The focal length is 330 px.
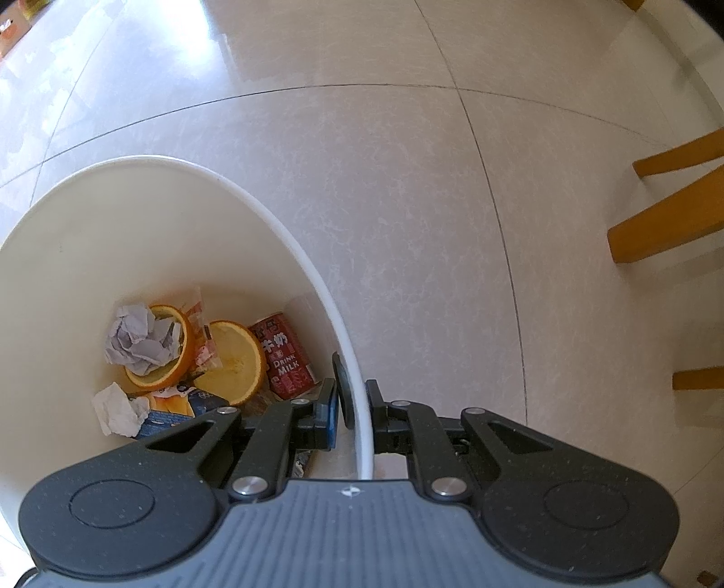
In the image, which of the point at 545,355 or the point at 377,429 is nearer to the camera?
the point at 377,429

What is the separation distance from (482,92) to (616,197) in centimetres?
27.6

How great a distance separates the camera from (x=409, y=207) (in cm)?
37.3

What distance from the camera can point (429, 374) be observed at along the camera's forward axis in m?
0.344

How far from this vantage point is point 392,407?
9.8cm

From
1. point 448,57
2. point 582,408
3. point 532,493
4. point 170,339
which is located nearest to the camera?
point 532,493

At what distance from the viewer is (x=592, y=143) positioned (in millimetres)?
421

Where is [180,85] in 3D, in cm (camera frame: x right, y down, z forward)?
(-26.9, -35.4, 39.4)

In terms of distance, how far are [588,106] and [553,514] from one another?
2.332 ft

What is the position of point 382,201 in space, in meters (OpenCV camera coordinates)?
(0.034, -0.125, 0.373)

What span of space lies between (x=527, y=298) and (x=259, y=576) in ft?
1.309

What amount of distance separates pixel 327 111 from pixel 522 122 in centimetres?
29.3

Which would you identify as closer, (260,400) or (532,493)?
(532,493)

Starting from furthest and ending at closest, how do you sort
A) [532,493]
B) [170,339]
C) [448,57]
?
[448,57] → [170,339] → [532,493]

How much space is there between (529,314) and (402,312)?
0.156m

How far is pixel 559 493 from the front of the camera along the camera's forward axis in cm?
5.0

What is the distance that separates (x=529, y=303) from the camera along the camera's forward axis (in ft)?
1.193

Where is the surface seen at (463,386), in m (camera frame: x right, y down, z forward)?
(0.118, 0.080, 0.344)

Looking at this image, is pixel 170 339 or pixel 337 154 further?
pixel 337 154

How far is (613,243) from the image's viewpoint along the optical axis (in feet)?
1.249

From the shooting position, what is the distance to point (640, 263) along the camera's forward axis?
39.3 cm

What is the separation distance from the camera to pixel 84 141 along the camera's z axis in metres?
0.374

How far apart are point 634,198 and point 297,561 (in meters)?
0.655
